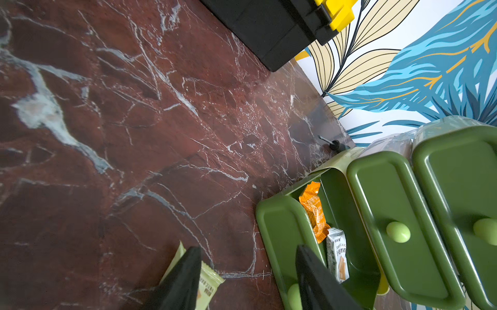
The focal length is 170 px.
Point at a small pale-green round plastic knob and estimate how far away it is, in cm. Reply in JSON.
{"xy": [397, 230], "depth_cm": 22.6}
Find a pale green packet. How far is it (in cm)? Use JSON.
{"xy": [211, 280], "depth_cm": 14.9}
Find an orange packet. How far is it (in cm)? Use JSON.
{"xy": [309, 199], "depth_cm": 27.1}
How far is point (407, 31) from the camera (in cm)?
40.1
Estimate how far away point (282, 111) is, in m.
0.351
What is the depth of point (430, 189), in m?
0.205
